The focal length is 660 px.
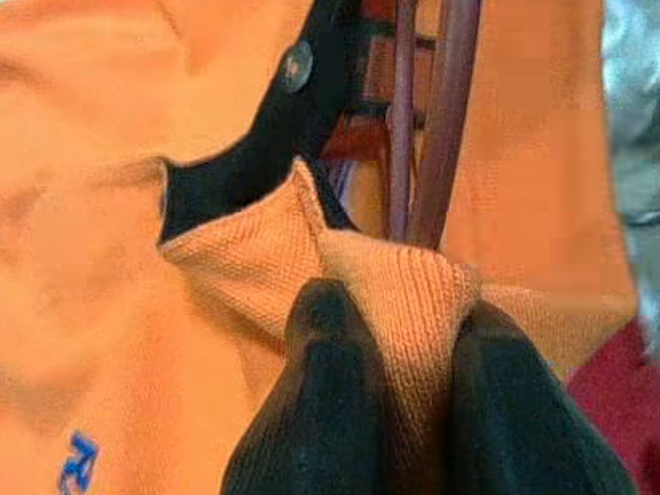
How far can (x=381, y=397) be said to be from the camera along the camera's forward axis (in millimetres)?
68

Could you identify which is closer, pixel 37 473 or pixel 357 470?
pixel 357 470

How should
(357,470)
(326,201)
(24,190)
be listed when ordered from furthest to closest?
(24,190) → (326,201) → (357,470)

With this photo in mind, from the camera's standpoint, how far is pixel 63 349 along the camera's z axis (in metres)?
0.18

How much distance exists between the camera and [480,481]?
2.42 inches

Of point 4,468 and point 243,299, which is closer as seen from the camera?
point 243,299

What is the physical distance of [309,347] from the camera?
7.0 centimetres

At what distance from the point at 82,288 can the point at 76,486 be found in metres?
0.06

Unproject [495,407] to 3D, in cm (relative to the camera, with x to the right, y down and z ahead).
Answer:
(1.6, 1.6, 6.5)

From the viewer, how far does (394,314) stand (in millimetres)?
76

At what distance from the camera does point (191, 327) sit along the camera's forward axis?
0.17m

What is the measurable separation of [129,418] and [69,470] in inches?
0.87

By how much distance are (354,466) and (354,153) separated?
8.9 centimetres

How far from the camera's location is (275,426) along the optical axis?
6.5 cm

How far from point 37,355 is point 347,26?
0.421ft

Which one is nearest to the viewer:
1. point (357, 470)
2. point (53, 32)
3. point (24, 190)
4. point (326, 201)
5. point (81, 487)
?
point (357, 470)

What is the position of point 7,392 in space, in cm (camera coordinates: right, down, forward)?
(-9.5, 4.3, 19.4)

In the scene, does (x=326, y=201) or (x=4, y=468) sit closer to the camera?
(x=326, y=201)

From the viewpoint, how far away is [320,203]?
0.359 feet

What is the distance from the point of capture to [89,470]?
16.0 centimetres

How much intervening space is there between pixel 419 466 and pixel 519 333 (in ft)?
0.06

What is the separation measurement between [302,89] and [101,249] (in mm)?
89

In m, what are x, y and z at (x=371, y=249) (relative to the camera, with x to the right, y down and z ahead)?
(0.005, 0.000, 0.083)
